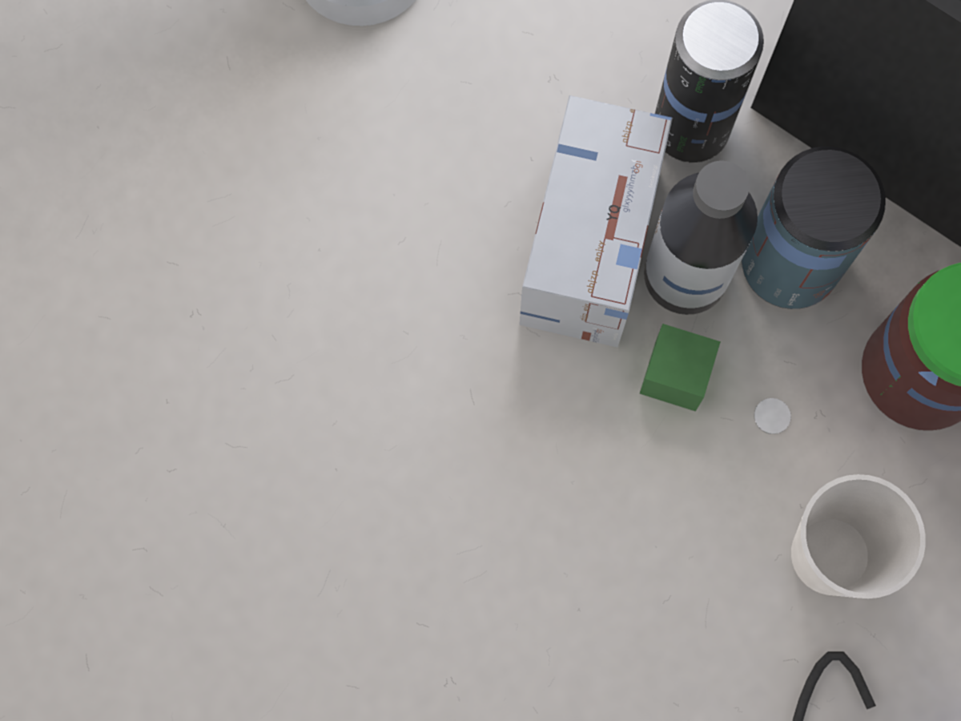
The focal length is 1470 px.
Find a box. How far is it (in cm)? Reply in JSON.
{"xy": [593, 221], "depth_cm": 90.4}
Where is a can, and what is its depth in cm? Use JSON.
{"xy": [813, 226], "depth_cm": 85.8}
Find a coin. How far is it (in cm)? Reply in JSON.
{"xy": [772, 416], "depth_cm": 95.1}
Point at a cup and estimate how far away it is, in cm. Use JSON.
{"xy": [858, 538], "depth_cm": 92.8}
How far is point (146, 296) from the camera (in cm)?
97.6
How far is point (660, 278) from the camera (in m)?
0.934
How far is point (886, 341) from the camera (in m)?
0.895
